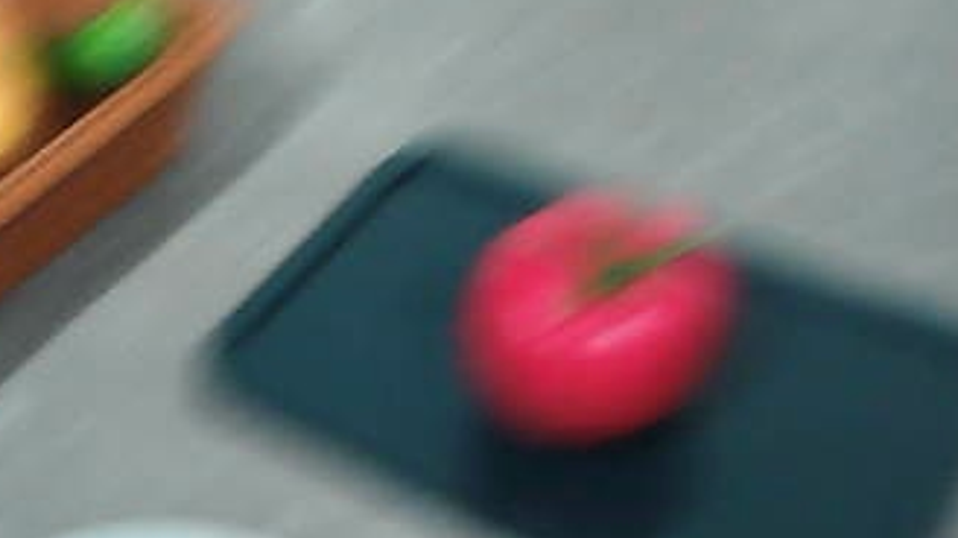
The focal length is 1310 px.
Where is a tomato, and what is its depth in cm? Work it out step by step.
Pixel: (600, 305)
Edges: (544, 209), (651, 423)
Apparent size = √((651 - 544)² + (423 - 209)²) = 239 px
True size ≈ 7.9 cm
Depth = focal length · true size / apparent size = 1310 · 7.9 / 239 = 43.3 cm
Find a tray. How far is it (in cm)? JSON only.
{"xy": [775, 516], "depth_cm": 43.2}
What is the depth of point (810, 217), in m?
0.532
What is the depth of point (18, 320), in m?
0.533
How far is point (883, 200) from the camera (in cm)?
53.4
